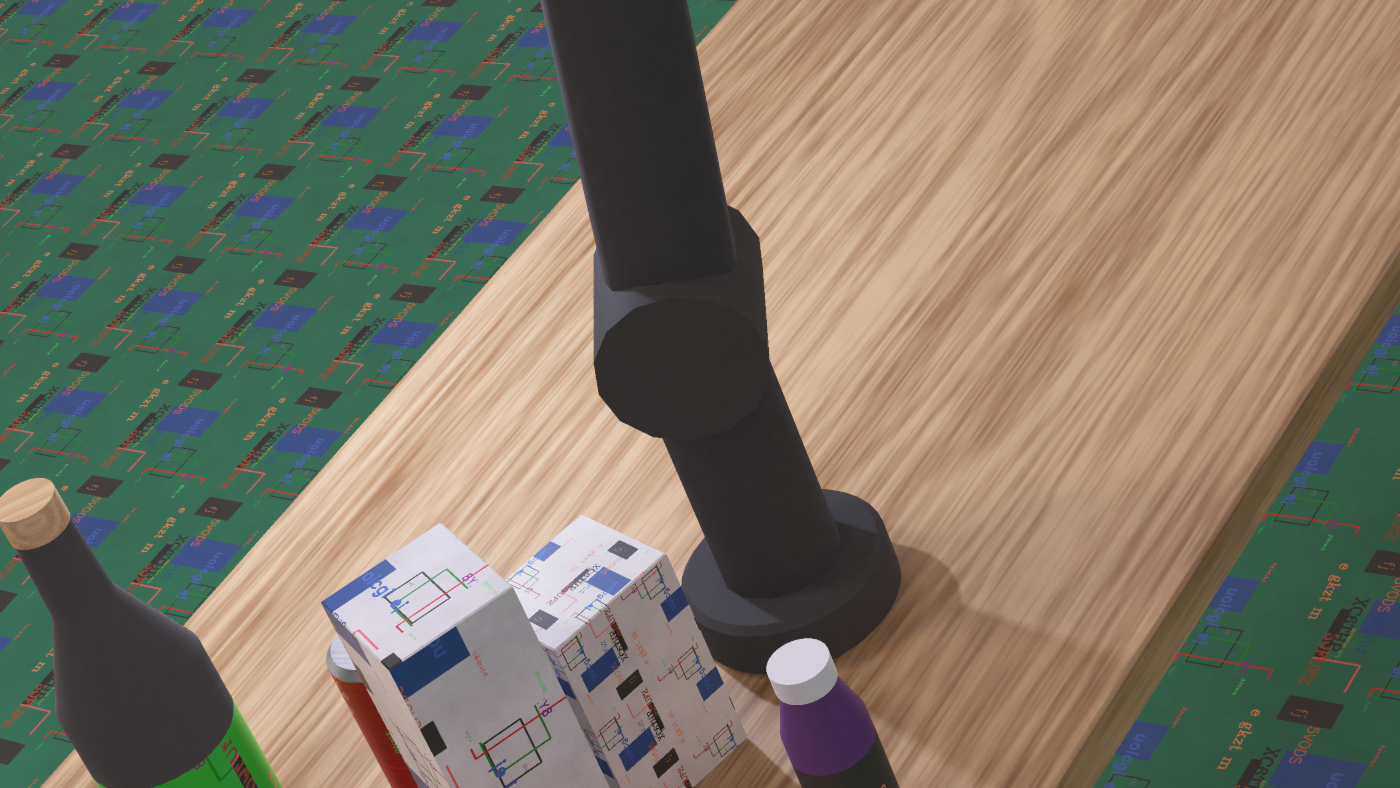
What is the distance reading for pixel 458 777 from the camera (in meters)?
1.537

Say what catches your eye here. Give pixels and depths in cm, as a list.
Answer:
- bottle (825, 722): 151.5 cm

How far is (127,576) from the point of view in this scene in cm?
309.9

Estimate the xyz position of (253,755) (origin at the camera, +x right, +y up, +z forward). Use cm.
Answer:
(-21.5, -17.4, 160.0)

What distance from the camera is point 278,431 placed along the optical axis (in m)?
3.207

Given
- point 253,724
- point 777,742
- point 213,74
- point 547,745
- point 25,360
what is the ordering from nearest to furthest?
point 547,745 → point 777,742 → point 253,724 → point 25,360 → point 213,74

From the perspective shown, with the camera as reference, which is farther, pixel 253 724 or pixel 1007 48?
pixel 1007 48

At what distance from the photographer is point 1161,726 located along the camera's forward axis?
250.0 centimetres

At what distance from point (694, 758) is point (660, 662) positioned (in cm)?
6.3

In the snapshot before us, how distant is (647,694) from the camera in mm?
1629

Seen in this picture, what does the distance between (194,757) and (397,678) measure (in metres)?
0.129

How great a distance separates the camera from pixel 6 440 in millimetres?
3357

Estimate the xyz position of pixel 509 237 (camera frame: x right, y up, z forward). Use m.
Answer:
(-0.192, 0.158, 3.346)

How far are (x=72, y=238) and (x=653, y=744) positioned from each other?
213.4cm

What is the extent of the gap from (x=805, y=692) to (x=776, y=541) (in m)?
0.191

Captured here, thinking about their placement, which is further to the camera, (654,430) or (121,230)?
(121,230)

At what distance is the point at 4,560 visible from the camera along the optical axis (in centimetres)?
318.8

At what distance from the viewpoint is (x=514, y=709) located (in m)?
1.539
